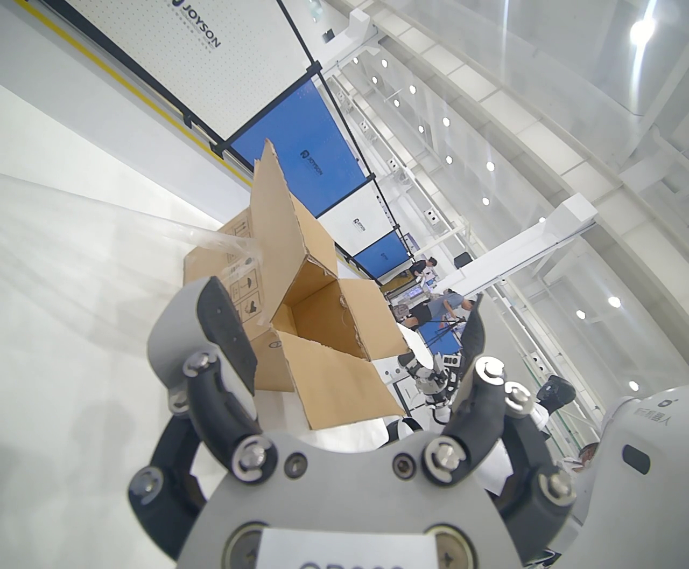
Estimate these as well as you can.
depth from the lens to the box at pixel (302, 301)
68.4 cm
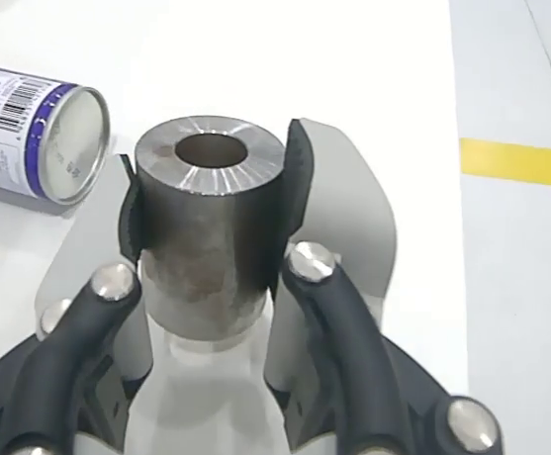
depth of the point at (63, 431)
6.6 cm
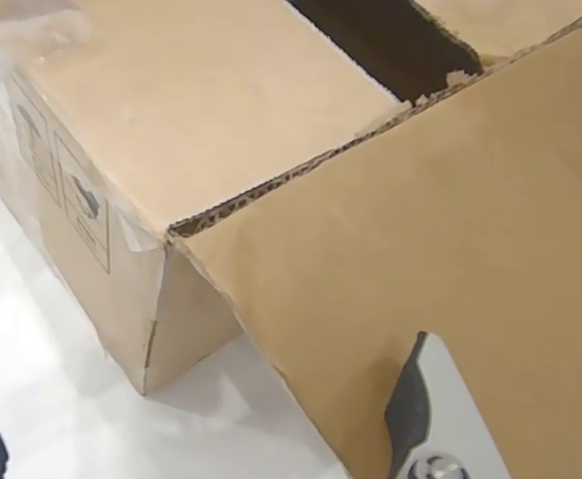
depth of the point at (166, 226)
13.5 cm
